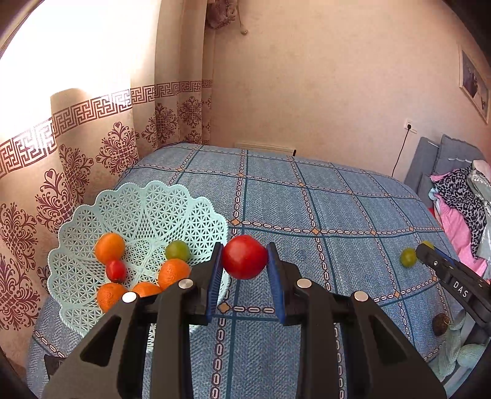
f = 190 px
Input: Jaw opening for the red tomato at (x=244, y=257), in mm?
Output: Probably around 27mm.
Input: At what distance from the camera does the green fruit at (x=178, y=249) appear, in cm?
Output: Depth: 19.9cm.
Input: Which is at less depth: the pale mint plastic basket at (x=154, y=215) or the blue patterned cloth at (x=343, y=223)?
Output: The nearer one is the pale mint plastic basket.
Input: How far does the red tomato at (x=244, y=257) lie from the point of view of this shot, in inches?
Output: The camera is 4.2in from the red tomato at (x=244, y=257).
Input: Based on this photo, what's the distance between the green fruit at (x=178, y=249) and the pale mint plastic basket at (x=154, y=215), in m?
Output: Estimated: 0.077m.
